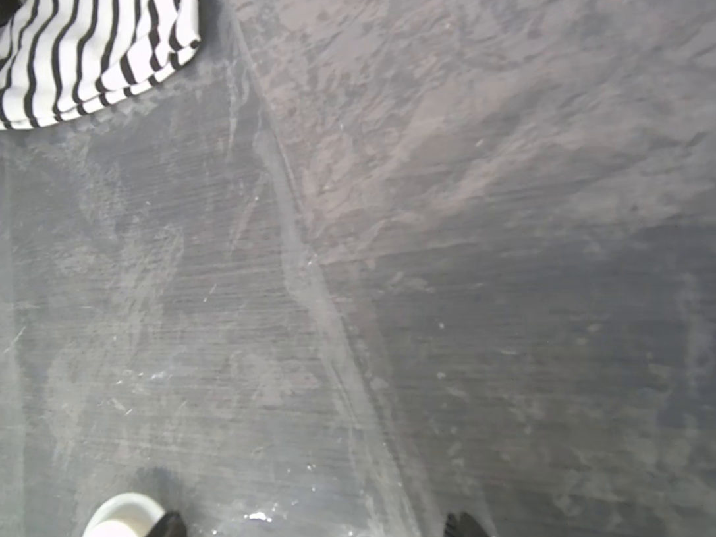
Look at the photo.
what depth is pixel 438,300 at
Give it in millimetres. Around 141 mm.
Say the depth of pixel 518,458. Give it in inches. Around 4.8 in.
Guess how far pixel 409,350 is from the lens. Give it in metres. Around 0.141 m.
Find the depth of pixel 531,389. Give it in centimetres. Around 12.5 cm.
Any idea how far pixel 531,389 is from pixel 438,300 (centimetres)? Around 3.5 cm.
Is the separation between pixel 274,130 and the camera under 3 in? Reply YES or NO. NO.
